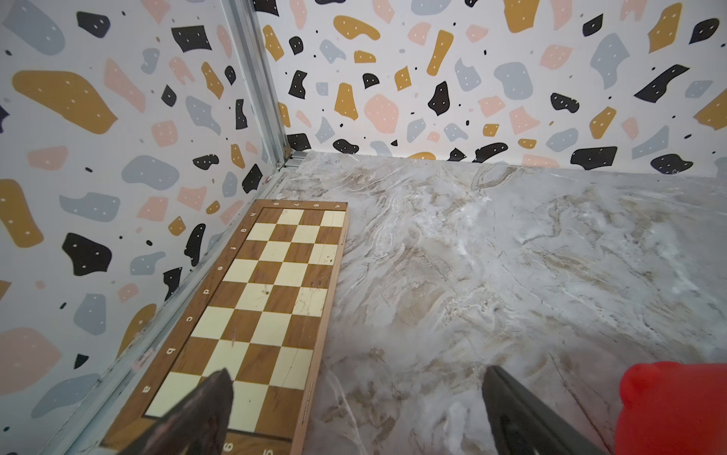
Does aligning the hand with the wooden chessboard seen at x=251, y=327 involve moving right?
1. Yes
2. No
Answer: 2
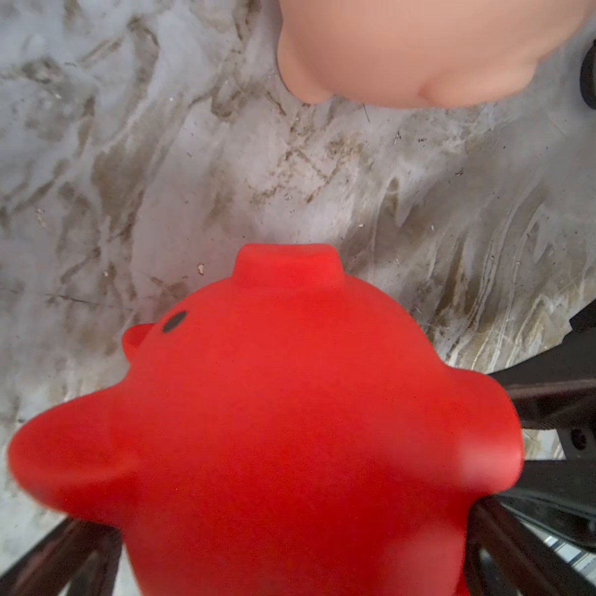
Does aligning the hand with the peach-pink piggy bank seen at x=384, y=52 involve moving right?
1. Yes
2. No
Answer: 1
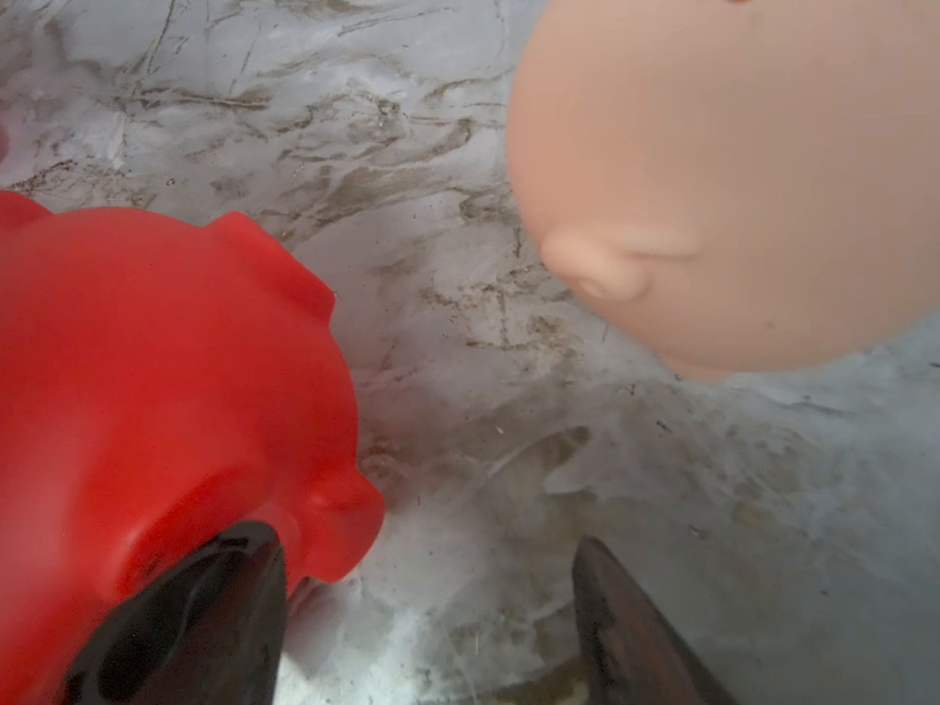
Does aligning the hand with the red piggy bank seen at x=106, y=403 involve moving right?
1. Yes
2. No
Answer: 2
